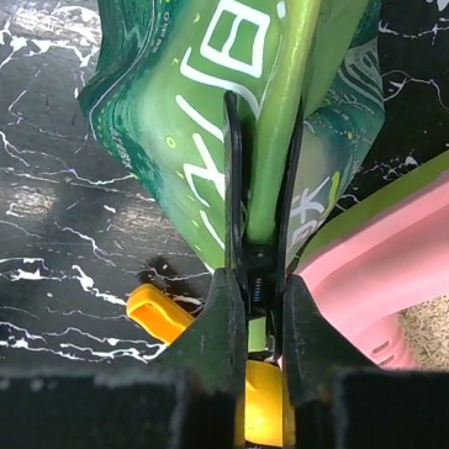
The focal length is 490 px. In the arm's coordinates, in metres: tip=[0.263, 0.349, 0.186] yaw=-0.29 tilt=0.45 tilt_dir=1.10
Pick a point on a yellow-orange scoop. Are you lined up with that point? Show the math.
Yellow-orange scoop: at (164, 320)
Going straight down, the gripper lands at: (269, 286)
Gap right in the picture ≈ -0.063 m
Gap up in the picture ≈ -0.121 m
Picture right, in the arm's axes = (cos(yaw), sin(yaw)) = (cos(-0.29), sin(-0.29)) = (0.958, -0.286)
Picture up, in the arm's axes = (-sin(yaw), cos(yaw)) = (0.286, 0.958)
Move = gap right × picture right + gap up × picture up = -0.063 × (0.958, -0.286) + (-0.121) × (0.286, 0.958) = (-0.095, -0.098) m
Target = tip + move = (0.263, 0.349) + (-0.095, -0.098) = (0.168, 0.251) m
Distance to move = √((-0.095)² + (-0.098)²) = 0.136 m
Lined up (within 0.02 m)? 0.136 ≥ 0.02, so no
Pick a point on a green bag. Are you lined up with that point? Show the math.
Green bag: at (205, 20)
Going straight down, the gripper lands at: (269, 286)
Gap right in the picture ≈ -0.015 m
Gap up in the picture ≈ 0.076 m
Picture right, in the arm's axes = (cos(yaw), sin(yaw)) = (cos(-0.29), sin(-0.29)) = (0.958, -0.286)
Picture up, in the arm's axes = (-sin(yaw), cos(yaw)) = (0.286, 0.958)
Move = gap right × picture right + gap up × picture up = -0.015 × (0.958, -0.286) + 0.076 × (0.286, 0.958) = (0.007, 0.077) m
Target = tip + move = (0.263, 0.349) + (0.007, 0.077) = (0.270, 0.426) m
Distance to move = √(0.007² + 0.077²) = 0.077 m
Lined up (within 0.02 m)? 0.077 ≥ 0.02, so no
